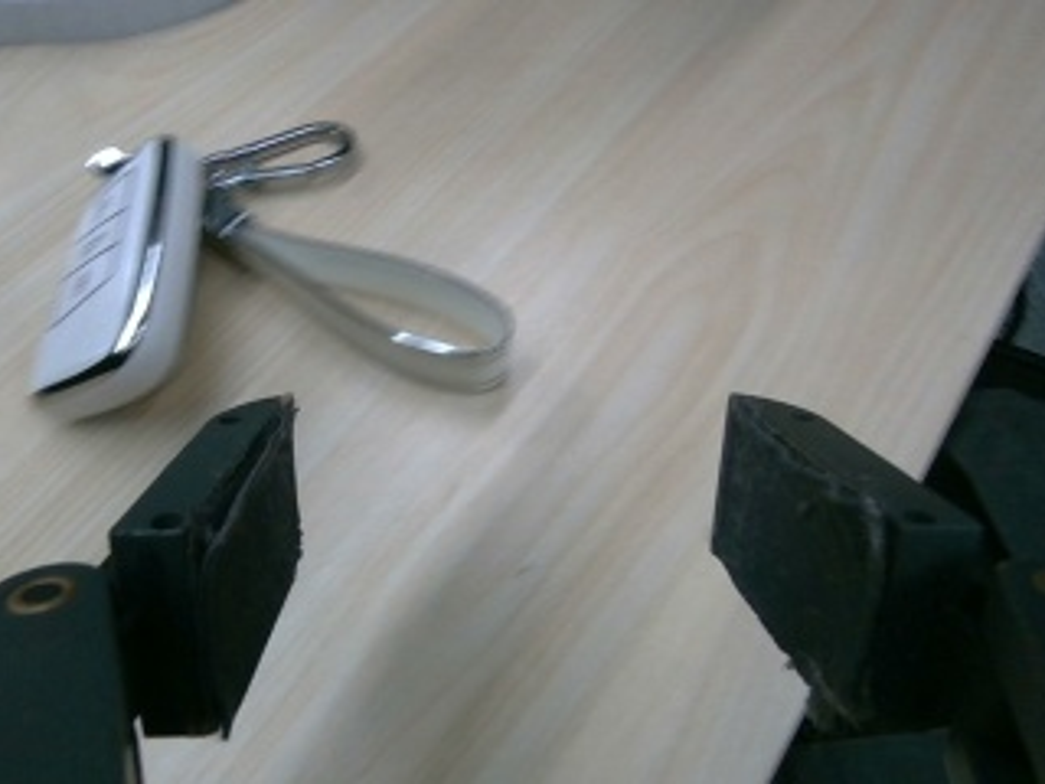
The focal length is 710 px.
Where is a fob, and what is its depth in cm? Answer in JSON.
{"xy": [115, 334], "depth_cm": 14.7}
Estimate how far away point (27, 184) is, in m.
0.204
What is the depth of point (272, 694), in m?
0.137
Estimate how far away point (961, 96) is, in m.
0.216
